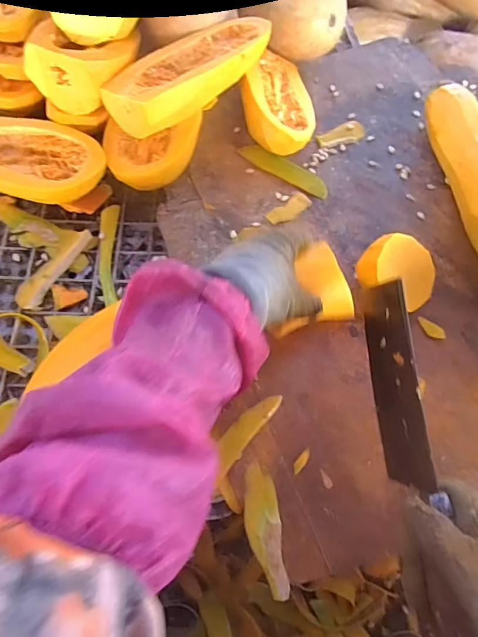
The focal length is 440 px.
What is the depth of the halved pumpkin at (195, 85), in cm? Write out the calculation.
Edge pixels: (107, 112), (271, 31)
Actual span ≈ 22.0 cm
Span in pixels = √((271 − 107)² + (112 − 31)²) = 183 px
Distance = focal length × actual span ÷ span in pixels = 440 × 22.0 ÷ 183 = 52.9 cm
